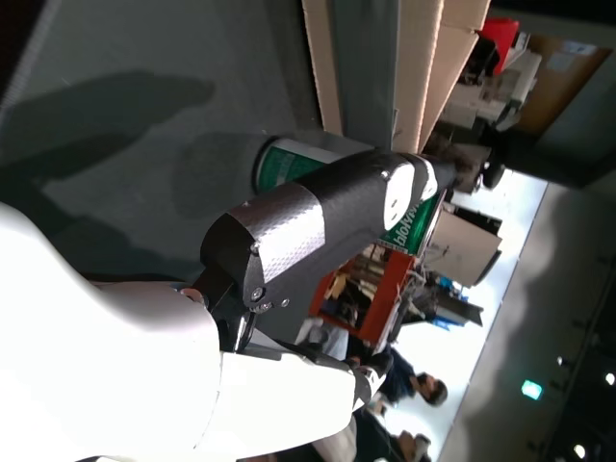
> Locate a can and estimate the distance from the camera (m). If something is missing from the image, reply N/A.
(289,164), 0.27m
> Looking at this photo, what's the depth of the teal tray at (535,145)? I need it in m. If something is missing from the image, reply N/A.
N/A
